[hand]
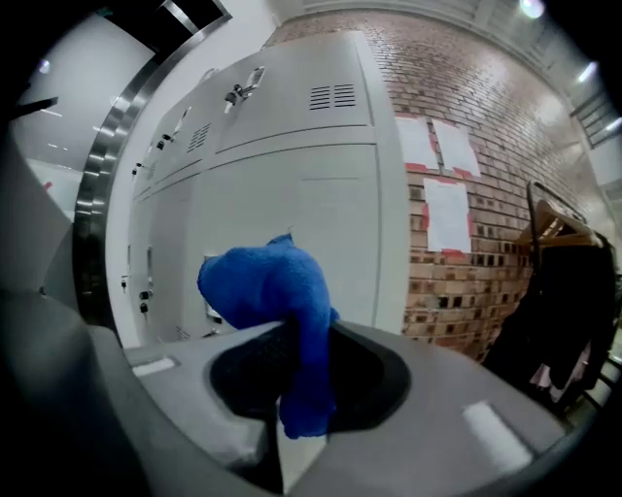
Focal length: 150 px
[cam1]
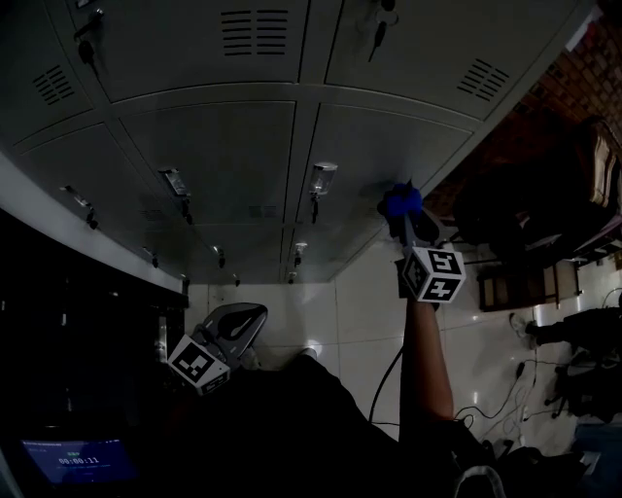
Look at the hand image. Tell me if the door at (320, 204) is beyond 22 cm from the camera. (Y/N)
N.

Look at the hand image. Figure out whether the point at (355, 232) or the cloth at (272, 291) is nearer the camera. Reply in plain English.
Should be the cloth at (272, 291).

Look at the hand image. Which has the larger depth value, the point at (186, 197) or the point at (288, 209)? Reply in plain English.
The point at (186, 197) is further away.

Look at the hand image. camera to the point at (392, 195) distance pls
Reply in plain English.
The point at (392, 195) sits about 13.8 cm away.

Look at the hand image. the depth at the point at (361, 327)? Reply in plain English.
The camera is 8.9 cm from the point at (361, 327).

